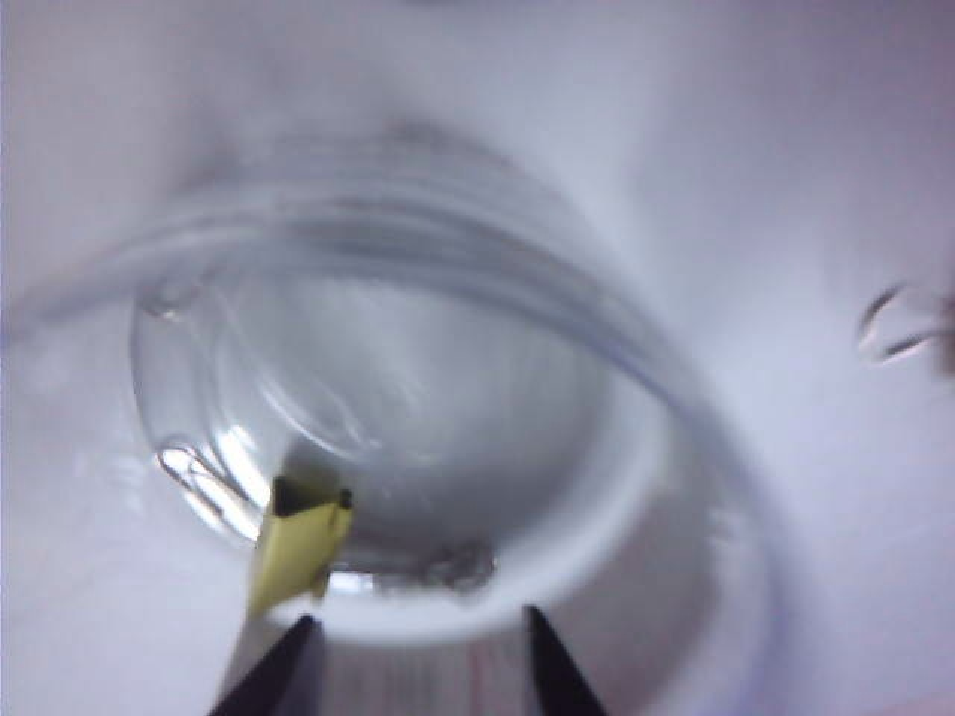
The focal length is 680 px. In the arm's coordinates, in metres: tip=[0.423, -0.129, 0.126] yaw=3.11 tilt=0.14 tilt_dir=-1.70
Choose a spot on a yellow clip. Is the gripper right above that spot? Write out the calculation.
Yellow clip: at (306, 525)
Where the gripper would land: (442, 473)
Offset right in the picture ~ -0.025 m
Offset up in the picture ~ -0.007 m
Picture right, in the arm's axes = (cos(yaw), sin(yaw)) = (cos(3.11), sin(3.11)) = (-1.000, 0.032)
Picture up, in the arm's axes = (-sin(yaw), cos(yaw)) = (-0.032, -1.000)
Move = offset right * picture right + offset up * picture up = -0.025 * (-1.000, 0.032) + (-0.007) * (-0.032, -1.000) = (0.025, 0.006) m
Goal = tip + move = (0.423, -0.129) + (0.025, 0.006) = (0.448, -0.123) m
Length of the move = sqrt(0.025**2 + 0.006**2) = 0.026 m
Lined up (within 0.02 m)? 0.026 >= 0.02, so no
